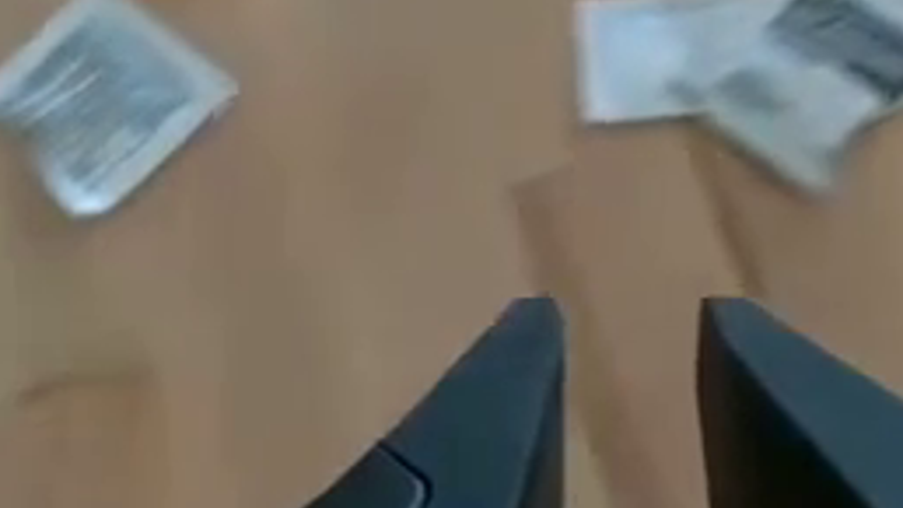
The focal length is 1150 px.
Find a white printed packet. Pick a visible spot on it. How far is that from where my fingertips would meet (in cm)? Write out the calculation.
Where the fingertips would meet: at (654, 359), depth: about 10.9 cm
White printed packet: at (110, 89), depth: about 28.8 cm
Ahead = object depth - fingertip depth = 28.8 - 10.9 = 17.9 cm
Right of the fingertips: about -12.0 cm
Down from the fingertips: about -3.8 cm
Straight-line distance = sqrt(ahead^2 + right^2 + down^2) = sqrt(17.9^2 + (-12.0)^2 + (-3.8)^2) = 21.9 cm
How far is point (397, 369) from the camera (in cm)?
25.3
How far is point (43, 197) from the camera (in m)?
0.279
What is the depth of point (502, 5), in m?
0.287
